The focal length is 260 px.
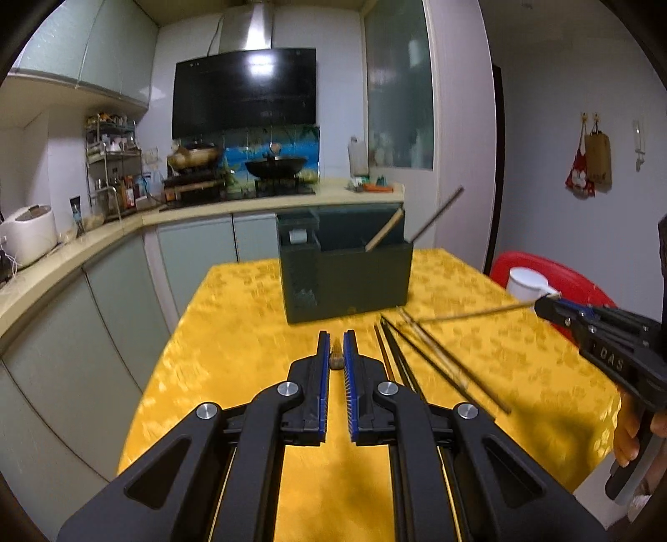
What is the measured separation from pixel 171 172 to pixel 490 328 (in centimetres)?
168.3

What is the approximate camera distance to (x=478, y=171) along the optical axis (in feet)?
2.784

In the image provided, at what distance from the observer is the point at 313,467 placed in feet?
0.611

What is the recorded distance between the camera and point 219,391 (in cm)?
26.8

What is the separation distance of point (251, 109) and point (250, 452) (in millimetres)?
1538

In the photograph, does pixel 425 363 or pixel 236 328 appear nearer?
pixel 425 363

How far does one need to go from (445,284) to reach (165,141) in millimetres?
1691

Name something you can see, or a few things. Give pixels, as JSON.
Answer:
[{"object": "brown wooden chopstick", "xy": [336, 354]}]

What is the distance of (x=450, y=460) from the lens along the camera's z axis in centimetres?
5.7

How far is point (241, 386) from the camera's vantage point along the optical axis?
0.908 ft

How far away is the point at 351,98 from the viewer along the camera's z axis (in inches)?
53.34

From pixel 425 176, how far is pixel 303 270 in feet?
2.574

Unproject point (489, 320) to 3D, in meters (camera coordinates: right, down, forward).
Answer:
(0.275, 0.076, 0.388)

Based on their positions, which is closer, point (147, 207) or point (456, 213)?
point (456, 213)

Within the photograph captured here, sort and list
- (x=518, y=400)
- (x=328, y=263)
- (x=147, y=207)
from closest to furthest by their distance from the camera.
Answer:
1. (x=518, y=400)
2. (x=328, y=263)
3. (x=147, y=207)

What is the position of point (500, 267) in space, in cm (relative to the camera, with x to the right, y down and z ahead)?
(59.7, -3.4, 77.8)

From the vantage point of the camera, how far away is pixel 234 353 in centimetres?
33.3

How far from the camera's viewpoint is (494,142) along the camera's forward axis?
80.6 cm
